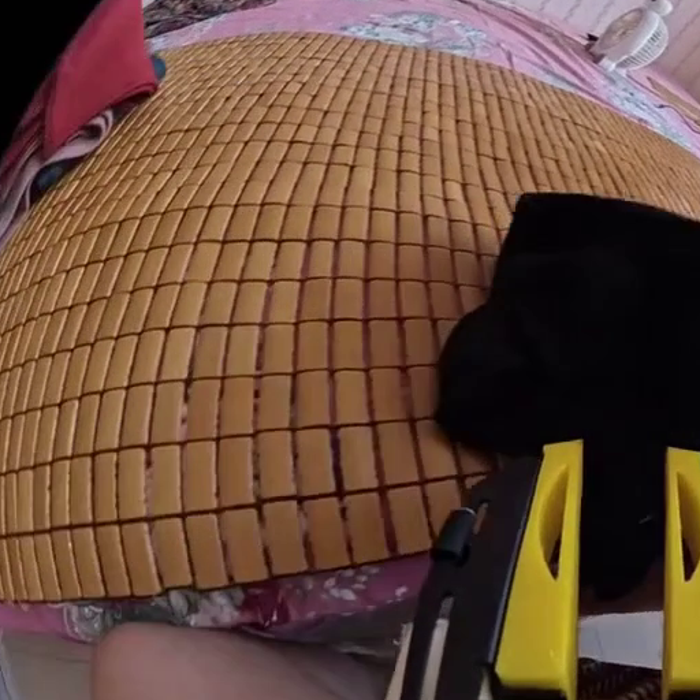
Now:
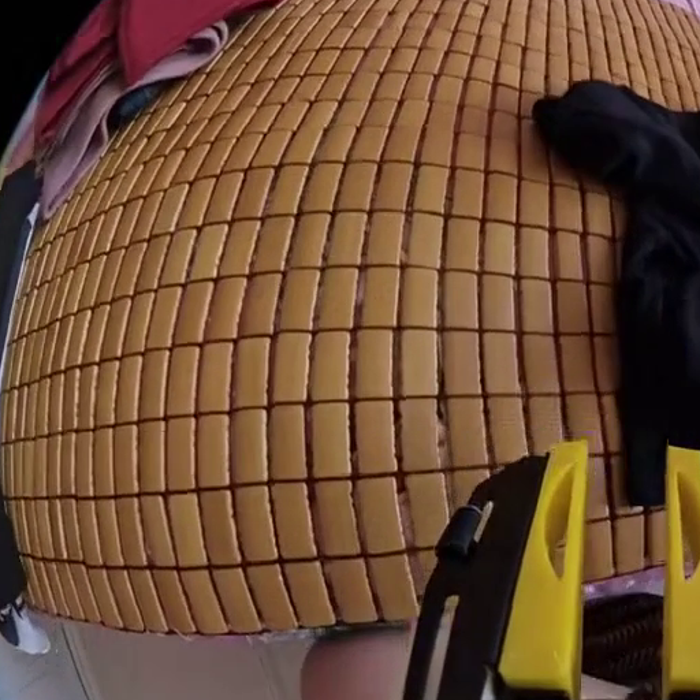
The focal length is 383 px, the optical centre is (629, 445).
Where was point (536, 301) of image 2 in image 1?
[285, 297]
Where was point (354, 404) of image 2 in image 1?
[132, 391]
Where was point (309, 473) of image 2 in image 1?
[96, 450]
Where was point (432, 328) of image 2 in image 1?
[196, 327]
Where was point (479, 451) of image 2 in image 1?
[212, 425]
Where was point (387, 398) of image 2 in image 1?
[153, 384]
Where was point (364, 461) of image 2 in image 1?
[129, 436]
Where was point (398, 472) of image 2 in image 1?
[150, 446]
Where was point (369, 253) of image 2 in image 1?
[166, 276]
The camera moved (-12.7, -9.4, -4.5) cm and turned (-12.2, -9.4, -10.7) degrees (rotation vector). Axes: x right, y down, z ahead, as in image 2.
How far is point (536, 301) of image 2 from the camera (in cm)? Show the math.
In image 1: (285, 297)
Lens distortion: too large to triangulate
Depth ~ 24.9 cm
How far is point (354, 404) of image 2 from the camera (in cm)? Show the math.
In image 1: (132, 391)
Lens distortion: too large to triangulate
Depth ~ 18.5 cm
